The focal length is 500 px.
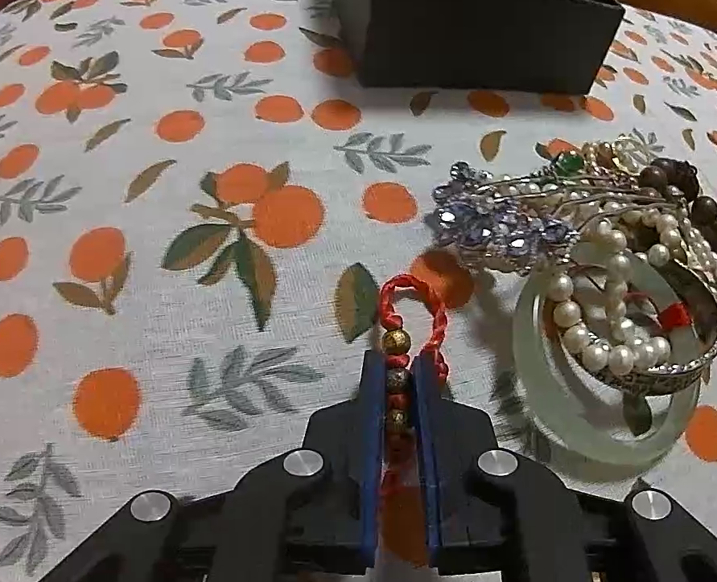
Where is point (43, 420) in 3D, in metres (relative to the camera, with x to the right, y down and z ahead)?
(-0.089, 0.038, 0.116)

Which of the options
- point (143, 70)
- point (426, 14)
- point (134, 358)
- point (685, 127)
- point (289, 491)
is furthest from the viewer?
point (685, 127)

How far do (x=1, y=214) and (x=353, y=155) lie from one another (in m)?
0.14

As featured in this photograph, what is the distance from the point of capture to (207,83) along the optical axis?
0.671 ft

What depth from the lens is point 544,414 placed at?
124 millimetres

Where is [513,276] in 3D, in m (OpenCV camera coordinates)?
(0.052, -0.004, 0.161)

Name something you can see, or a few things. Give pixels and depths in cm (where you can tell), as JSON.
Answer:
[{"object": "red cord bracelet", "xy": [421, 313]}, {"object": "pale jade bangle", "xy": [570, 425]}, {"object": "open black box", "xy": [473, 7], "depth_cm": 17.8}, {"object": "silver bangle", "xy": [666, 381]}]

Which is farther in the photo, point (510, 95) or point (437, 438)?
point (510, 95)

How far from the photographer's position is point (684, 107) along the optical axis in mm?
251

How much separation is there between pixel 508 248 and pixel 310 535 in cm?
9.7

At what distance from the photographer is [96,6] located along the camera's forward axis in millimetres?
248

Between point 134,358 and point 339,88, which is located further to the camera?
point 339,88

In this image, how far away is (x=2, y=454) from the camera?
4.23 inches

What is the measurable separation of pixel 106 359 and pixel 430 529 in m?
0.10

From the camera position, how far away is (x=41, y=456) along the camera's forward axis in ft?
0.36

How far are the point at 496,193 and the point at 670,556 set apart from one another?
12.5cm

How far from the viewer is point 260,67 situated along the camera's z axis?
0.704 ft

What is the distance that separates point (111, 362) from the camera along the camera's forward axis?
0.13 meters
